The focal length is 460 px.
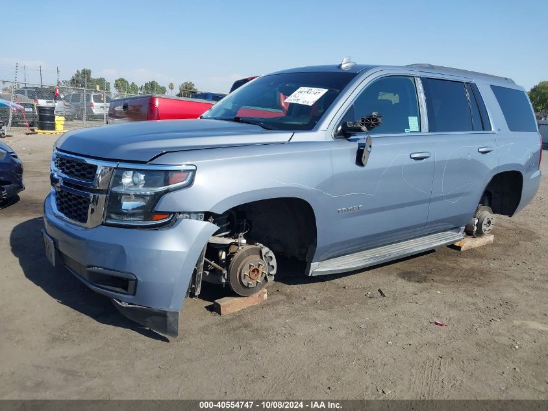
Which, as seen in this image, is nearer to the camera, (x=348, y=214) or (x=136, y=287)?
(x=136, y=287)

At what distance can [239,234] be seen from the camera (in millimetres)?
3545

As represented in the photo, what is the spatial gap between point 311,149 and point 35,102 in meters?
20.2

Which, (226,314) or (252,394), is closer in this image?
(252,394)

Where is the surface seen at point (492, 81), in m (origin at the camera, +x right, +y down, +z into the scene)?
(2.52, -1.43, 5.31)

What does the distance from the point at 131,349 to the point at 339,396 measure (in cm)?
136

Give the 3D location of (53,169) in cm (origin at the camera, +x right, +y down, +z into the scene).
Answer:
(-166, -27, 346)

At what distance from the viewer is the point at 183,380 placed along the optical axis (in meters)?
2.71

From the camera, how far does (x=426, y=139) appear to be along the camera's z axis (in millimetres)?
4263

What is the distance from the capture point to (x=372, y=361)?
3034mm

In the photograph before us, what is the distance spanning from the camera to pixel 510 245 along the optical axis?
6041mm

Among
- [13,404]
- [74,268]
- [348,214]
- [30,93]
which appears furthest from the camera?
[30,93]

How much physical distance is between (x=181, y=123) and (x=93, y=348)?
1813 mm

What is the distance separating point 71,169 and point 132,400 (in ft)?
5.28

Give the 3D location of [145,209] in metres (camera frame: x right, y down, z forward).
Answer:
(-0.78, 0.02, 2.81)

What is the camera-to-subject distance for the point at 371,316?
12.1 feet

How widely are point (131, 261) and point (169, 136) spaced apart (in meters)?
0.87

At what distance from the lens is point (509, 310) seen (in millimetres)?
3968

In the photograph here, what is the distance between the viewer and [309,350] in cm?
313

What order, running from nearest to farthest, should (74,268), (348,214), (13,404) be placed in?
(13,404) → (74,268) → (348,214)

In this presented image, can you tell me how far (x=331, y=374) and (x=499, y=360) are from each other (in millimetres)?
1217

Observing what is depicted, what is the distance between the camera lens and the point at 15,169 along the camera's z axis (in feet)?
19.7

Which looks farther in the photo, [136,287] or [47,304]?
[47,304]
